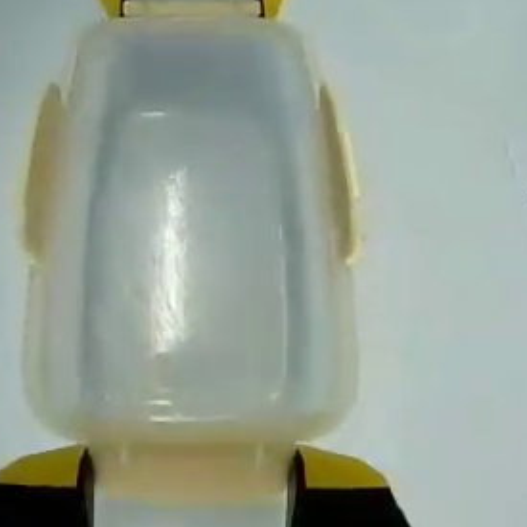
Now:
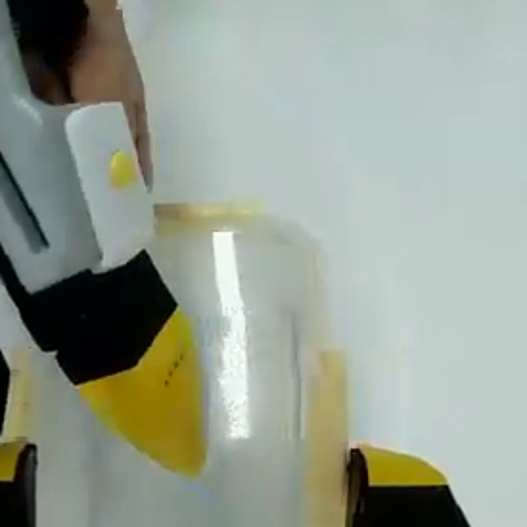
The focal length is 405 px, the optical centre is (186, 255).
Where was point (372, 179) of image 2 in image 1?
[353, 52]
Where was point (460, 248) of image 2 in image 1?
[427, 121]
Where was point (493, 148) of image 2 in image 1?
[461, 57]
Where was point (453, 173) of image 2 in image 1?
[424, 65]
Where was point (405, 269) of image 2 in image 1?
[379, 124]
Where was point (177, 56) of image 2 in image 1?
out of view
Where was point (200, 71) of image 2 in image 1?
out of view
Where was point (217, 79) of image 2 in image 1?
out of view
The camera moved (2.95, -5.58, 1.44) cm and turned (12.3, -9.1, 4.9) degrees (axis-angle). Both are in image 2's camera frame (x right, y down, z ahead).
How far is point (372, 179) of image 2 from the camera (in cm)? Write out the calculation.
Match in image 1: (353, 52)
Lens distortion: too large to triangulate
Depth by eye ≈ 24.2 cm
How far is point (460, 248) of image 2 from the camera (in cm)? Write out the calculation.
Match in image 1: (427, 121)
Lens distortion: too large to triangulate
Depth by eye ≈ 20.9 cm
